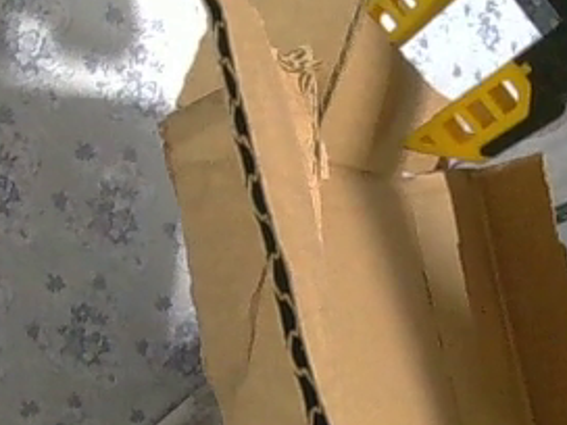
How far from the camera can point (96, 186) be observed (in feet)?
1.765

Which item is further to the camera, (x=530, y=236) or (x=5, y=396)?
(x=5, y=396)

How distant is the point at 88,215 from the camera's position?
0.539 metres

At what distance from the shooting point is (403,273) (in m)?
0.339

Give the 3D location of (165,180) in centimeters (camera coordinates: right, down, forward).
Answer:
(-8.0, -2.2, 57.1)

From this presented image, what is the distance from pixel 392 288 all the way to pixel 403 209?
0.040 m

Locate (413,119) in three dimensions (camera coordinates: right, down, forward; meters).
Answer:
(0.052, -0.037, 0.328)

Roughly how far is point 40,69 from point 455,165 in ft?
0.833

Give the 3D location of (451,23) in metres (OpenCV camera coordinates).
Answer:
(0.150, -0.167, 0.729)

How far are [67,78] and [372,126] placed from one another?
269mm

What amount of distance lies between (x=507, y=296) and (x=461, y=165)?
0.250ft

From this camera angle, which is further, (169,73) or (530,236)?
(169,73)

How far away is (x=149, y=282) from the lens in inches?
22.92

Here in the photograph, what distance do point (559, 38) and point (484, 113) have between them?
4.1cm

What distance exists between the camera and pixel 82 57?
20.16 inches

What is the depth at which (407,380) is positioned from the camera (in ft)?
1.064

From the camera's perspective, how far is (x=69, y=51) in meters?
0.507

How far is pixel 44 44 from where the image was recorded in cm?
49.6

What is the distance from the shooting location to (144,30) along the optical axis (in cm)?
53.6

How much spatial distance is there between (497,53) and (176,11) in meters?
0.363
